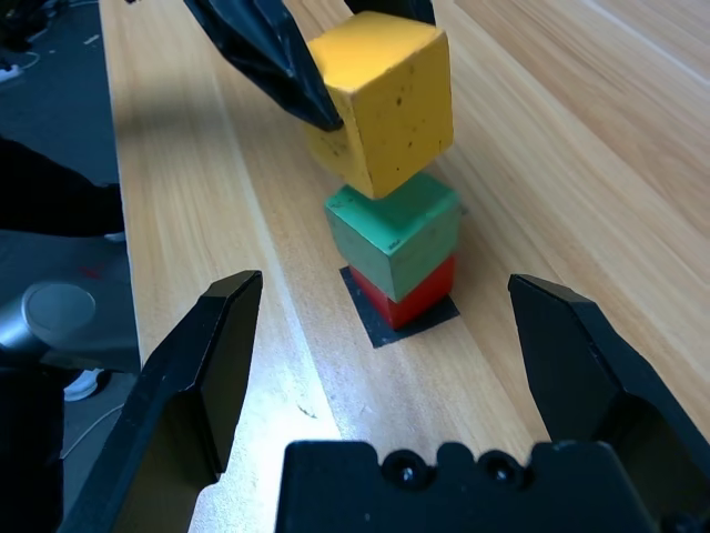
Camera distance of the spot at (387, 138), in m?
Approx. 0.140 metres

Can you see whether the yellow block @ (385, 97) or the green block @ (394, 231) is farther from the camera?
The green block

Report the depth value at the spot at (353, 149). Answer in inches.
Approx. 5.6 inches

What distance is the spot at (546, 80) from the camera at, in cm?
Approx. 30.5 centimetres

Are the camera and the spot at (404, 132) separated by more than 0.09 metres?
Yes

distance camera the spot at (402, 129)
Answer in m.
Approx. 0.142 metres

